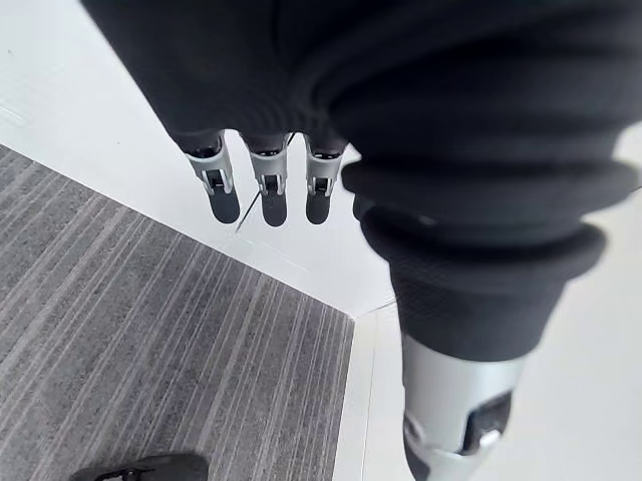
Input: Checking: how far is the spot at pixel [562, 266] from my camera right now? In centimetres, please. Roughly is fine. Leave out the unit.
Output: 6
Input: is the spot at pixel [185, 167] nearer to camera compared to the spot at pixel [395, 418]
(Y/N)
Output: Y.
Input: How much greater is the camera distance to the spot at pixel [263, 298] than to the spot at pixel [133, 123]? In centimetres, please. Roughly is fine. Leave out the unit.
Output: 29
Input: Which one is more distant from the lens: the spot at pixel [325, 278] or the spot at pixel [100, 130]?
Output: spot at pixel [325, 278]
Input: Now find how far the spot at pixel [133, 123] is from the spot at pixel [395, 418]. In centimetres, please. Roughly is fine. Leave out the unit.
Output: 63
